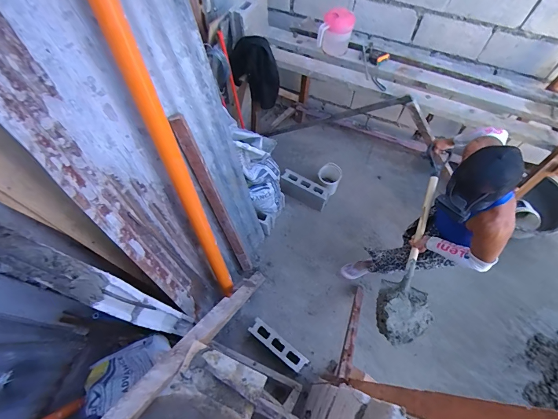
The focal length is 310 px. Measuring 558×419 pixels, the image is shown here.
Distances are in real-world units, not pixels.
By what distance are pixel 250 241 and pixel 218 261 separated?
0.413 metres

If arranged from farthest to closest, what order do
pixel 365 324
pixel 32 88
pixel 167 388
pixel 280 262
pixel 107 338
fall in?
pixel 280 262
pixel 365 324
pixel 107 338
pixel 167 388
pixel 32 88

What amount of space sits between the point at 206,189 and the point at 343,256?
1222mm

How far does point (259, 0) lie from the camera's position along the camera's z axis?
1.970m

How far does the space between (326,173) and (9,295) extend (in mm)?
2033

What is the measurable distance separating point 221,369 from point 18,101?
1037mm

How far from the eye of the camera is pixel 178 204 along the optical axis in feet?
5.311

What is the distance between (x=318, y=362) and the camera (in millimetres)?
1977

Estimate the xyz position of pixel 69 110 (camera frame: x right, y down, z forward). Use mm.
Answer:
(-663, -315, 975)

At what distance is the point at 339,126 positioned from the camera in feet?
9.097

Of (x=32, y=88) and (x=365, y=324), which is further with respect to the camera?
(x=365, y=324)

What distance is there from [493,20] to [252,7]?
149.5 centimetres

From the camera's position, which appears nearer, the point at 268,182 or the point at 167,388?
the point at 167,388

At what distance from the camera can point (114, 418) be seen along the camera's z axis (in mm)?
884

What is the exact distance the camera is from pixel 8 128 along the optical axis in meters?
0.703

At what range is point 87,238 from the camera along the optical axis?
3.903 ft

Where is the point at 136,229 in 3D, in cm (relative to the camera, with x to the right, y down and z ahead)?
(-58.4, 8.4, 126.1)

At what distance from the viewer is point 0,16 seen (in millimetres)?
776

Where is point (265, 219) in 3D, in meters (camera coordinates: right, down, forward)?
(-0.099, 0.076, 2.258)

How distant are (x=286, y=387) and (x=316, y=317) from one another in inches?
19.00

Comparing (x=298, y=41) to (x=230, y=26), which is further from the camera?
(x=298, y=41)

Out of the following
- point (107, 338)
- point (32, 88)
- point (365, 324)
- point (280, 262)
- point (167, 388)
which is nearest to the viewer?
point (32, 88)

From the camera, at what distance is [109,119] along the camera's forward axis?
1117mm
